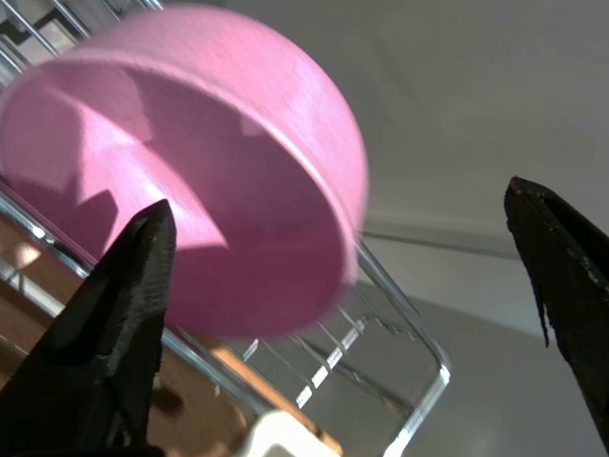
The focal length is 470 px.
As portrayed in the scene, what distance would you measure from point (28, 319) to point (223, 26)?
0.102 m

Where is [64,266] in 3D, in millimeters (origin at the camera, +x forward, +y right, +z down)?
(147, -74, 12)

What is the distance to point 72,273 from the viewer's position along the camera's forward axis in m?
0.148

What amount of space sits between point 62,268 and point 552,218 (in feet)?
0.448

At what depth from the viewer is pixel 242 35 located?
0.381 ft

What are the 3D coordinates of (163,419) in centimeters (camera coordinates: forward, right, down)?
(16.5, -4.9, 6.7)

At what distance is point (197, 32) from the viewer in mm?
113

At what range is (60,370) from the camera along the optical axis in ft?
0.235

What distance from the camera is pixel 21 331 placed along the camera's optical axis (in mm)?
141

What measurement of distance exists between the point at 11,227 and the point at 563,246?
0.146 m

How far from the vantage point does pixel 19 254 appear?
0.463ft

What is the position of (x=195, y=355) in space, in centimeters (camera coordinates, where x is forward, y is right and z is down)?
(16.6, -3.8, 4.4)

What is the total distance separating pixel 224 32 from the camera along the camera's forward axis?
11.5cm

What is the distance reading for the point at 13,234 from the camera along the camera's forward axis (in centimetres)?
14.0

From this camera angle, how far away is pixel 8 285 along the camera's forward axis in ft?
0.458
